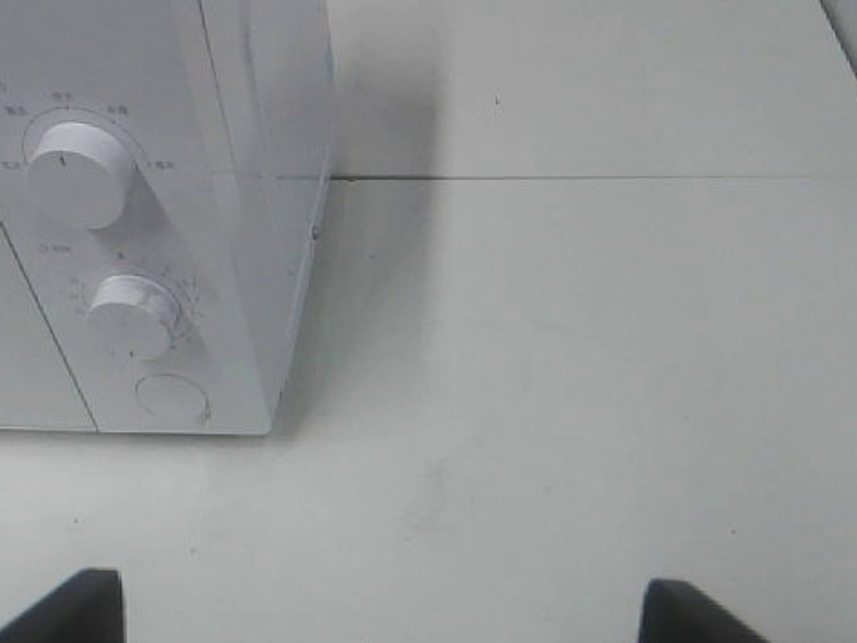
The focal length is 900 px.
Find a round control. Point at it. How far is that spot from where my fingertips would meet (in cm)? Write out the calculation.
Where the fingertips would meet: at (390, 636), depth ≈ 12.0 cm
Round control: at (80, 171), depth ≈ 33.0 cm
Ahead = object depth - fingertip depth = 33.0 - 12.0 = 21.0 cm
Right of the fingertips ≈ -11.2 cm
Down from the fingertips ≈ -11.4 cm
Total distance = sqrt(ahead^2 + right^2 + down^2) = sqrt(21.0^2 + (-11.2)^2 + (-11.4)^2) = 26.4 cm
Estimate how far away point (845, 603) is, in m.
0.400
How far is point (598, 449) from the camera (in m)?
0.462
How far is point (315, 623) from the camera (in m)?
0.407
